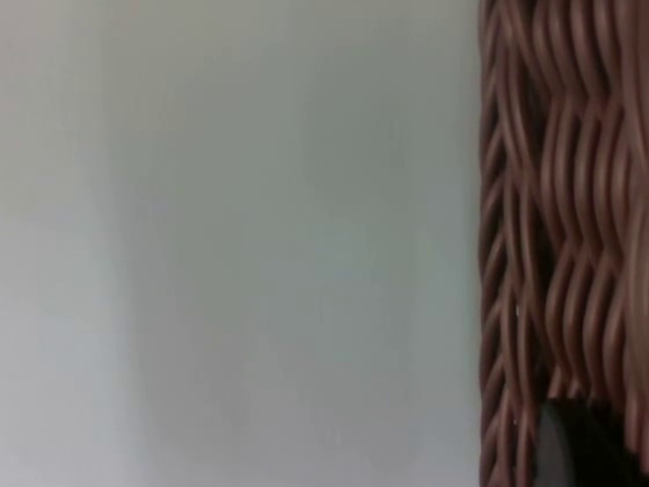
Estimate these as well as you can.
the spot at pixel (118, 309) distance from lens	24 cm.
the spot at pixel (191, 349) distance from lens	25 cm.
the spot at pixel (195, 204) distance from lens	24 cm.
